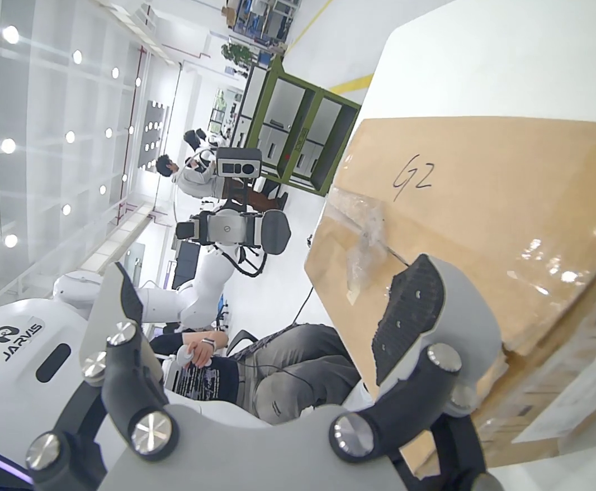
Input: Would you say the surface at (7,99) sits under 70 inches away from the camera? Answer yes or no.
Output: No
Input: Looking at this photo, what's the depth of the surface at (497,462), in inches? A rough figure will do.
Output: Depth: 8 inches.
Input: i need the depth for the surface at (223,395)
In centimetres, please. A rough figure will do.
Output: It's roughly 98 centimetres from the lens.
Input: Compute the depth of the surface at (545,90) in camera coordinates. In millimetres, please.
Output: 309 millimetres.
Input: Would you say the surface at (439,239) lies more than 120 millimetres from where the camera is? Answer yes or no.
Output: Yes
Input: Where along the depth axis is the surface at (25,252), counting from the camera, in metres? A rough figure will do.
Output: Roughly 3.88 metres from the viewpoint.
